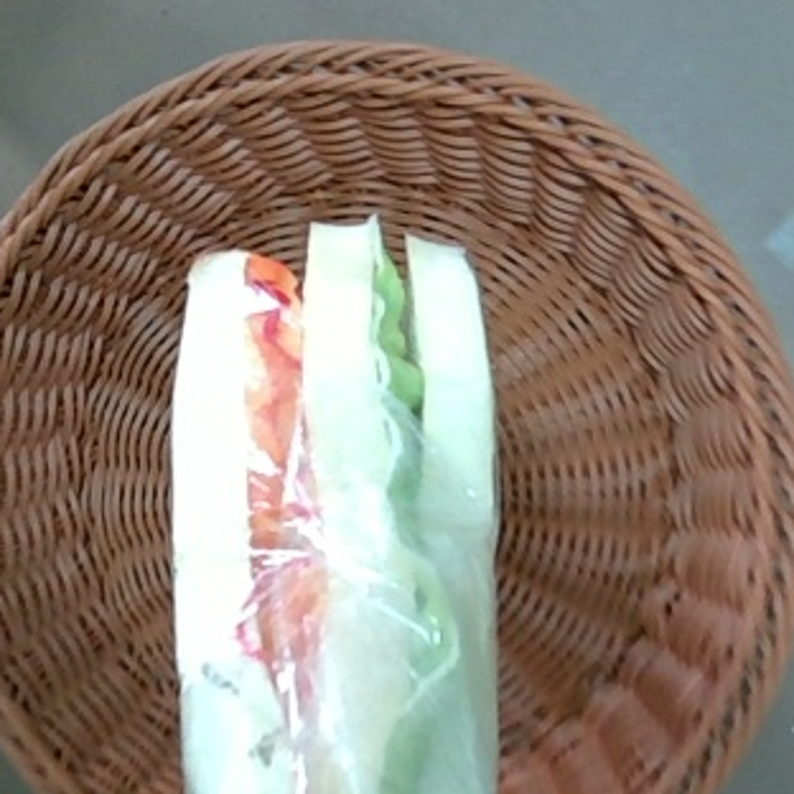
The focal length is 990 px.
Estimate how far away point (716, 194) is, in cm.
34.5
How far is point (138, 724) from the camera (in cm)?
36.3
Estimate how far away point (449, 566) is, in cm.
13.2
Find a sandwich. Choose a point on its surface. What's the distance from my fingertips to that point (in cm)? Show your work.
Where the fingertips would meet: at (349, 720), depth ≈ 16.3 cm
Sandwich: at (337, 617), depth ≈ 12.3 cm
Forward = object depth − fingertip depth = 12.3 − 16.3 = -4.0 cm
Right of the fingertips ≈ 0.1 cm
Down from the fingertips ≈ -2.6 cm
Distance = √(forward² + right² + down²) = √((-4.0)² + 0.1² + (-2.6)²) = 4.8 cm
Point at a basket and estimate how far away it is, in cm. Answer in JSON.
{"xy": [642, 416], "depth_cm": 34.1}
